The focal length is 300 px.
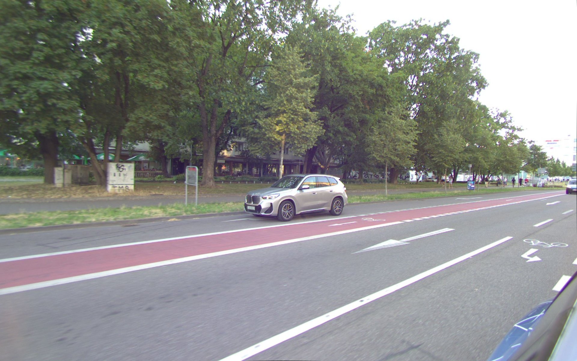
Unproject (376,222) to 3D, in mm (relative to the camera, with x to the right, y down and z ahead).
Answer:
(3018, 1436, 9791)

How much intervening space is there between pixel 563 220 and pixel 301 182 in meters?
9.54

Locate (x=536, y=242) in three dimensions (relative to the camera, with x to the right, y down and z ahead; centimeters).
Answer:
(596, 147, 705)

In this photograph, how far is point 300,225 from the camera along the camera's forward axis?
904cm

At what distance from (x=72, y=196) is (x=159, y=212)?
6.06 meters

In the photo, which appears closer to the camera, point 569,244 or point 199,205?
point 569,244

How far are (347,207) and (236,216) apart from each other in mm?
6078

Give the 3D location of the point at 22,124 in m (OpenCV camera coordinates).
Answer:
(-9.80, -1.87, 11.17)

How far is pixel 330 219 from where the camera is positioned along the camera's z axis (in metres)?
10.4

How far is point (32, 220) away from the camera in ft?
28.5

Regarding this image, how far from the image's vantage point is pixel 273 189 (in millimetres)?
10358

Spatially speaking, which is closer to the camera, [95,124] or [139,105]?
[139,105]

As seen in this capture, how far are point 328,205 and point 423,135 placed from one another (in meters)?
23.0

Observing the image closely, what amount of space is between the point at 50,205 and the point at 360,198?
1585 cm

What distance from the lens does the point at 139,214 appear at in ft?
32.4

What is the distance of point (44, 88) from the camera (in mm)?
9858

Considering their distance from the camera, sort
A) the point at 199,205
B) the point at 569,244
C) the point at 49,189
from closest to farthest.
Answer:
the point at 569,244 < the point at 199,205 < the point at 49,189

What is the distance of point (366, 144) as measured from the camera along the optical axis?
973 inches

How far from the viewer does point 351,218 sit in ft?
34.9

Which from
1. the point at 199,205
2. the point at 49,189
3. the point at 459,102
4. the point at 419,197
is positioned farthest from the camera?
the point at 459,102

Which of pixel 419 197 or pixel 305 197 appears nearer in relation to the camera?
pixel 305 197

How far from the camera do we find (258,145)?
15.4 meters

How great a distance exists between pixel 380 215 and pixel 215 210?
647cm
